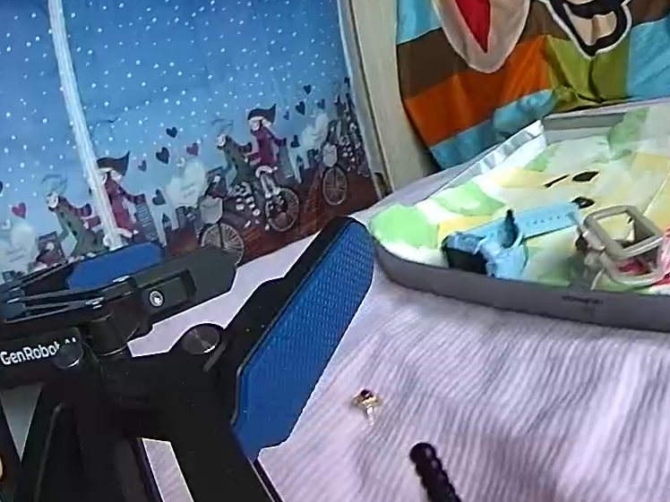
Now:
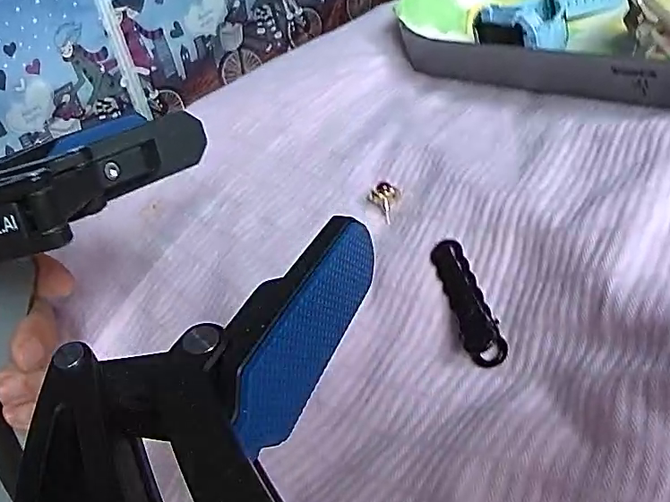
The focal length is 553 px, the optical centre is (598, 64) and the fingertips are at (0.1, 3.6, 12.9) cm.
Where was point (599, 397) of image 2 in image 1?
out of view
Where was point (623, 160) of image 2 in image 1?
[571, 380]
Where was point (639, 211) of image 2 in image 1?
[583, 425]
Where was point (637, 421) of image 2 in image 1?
out of view
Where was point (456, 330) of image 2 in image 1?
out of view
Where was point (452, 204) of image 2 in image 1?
[427, 413]
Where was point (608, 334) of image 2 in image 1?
out of view
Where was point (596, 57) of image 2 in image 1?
[548, 287]
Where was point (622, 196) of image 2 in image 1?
[568, 412]
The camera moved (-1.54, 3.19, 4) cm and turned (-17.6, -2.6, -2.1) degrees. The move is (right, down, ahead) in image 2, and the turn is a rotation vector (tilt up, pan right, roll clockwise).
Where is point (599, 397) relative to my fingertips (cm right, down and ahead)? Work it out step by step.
Same point in image 1: out of view, so can't triangulate
Estimated depth ≈ 13.8 cm
Right of the camera ≈ 0.0 cm
Down from the camera ≈ 9.6 cm
From the fingertips = (right, down, depth) - fingertips = (0.0, 9.6, 13.8) - (0.1, 3.6, 12.9) = (-0.1, 6.0, 0.9) cm
Between the fingers? no
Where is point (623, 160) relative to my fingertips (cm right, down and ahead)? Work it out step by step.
Same point in image 1: (571, 380)
Lens distortion: too large to triangulate
Estimated depth ≈ 21.9 cm
Right of the camera = (x - centre x) · depth / focal length = (623 - 598) · 21.9 / 553 = 1.0 cm
Down from the camera = (y - centre y) · depth / focal length = (160 - 64) · 21.9 / 553 = 3.8 cm
From the fingertips = (right, down, depth) - fingertips = (1.0, 3.8, 21.9) - (0.1, 3.6, 12.9) = (0.9, 0.2, 9.0) cm
Between the fingers? no
